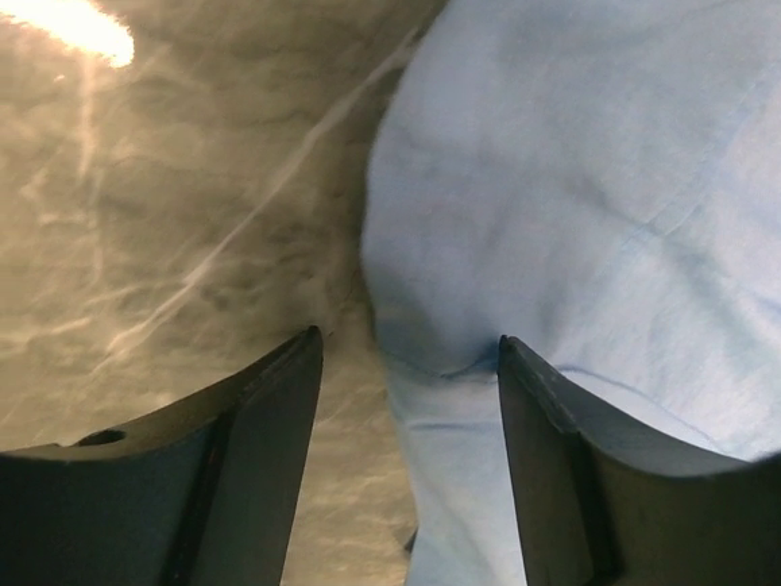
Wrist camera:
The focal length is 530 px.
1. How far in front of the end effector tip, along its axis, is the blue cloth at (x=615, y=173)? No need to be exact.
0.03 m
2. how much left or right till im lined up with the blue cloth
No need to be exact.
0.05 m right
